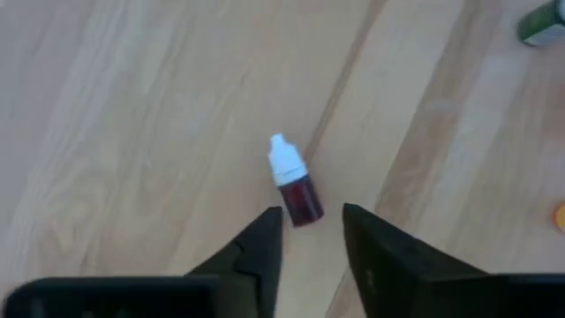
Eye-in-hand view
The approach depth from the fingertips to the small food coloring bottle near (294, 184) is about 4 centimeters.
